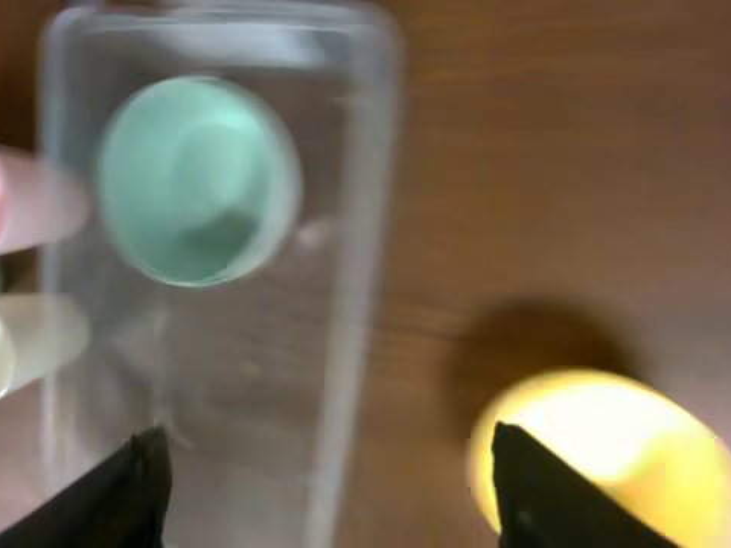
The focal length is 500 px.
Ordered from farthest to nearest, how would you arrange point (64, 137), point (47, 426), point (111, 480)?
1. point (47, 426)
2. point (64, 137)
3. point (111, 480)

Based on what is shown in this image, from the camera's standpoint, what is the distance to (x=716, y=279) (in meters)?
0.290

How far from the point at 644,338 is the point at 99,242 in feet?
1.282

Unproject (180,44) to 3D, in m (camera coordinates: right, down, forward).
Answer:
(-0.106, -0.132, 0.273)

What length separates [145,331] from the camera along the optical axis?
15.13 inches

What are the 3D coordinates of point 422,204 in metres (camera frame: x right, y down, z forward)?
(0.036, -0.044, 0.321)

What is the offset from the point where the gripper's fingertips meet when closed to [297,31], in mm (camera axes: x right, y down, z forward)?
(-25, -155, 147)

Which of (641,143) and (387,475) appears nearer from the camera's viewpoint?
(641,143)

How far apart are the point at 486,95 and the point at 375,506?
28.8cm

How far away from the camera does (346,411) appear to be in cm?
35.4

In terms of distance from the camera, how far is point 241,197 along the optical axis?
1.076 feet

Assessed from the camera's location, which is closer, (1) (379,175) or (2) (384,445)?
(1) (379,175)

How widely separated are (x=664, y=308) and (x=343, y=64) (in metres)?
0.243

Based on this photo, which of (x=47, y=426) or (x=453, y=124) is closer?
(x=453, y=124)

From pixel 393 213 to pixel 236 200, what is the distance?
4.16 inches

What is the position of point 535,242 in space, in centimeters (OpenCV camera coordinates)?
(10.2, -1.9, 30.9)

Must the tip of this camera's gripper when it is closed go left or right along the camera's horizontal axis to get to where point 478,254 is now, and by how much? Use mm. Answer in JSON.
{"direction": "right", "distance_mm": 79}

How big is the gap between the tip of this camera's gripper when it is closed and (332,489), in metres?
0.298

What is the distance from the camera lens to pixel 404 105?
1.032 feet

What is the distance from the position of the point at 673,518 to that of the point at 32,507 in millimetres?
520

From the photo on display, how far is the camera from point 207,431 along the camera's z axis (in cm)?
38.4

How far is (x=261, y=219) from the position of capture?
32.9 centimetres

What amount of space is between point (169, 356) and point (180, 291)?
5.6cm

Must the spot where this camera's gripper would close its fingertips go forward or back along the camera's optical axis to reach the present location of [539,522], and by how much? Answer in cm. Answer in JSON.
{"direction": "back", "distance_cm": 1.7}

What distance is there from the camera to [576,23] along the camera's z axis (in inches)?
11.30

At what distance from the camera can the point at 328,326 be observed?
34.7 cm

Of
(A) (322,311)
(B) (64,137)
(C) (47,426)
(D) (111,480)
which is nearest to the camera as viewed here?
(D) (111,480)
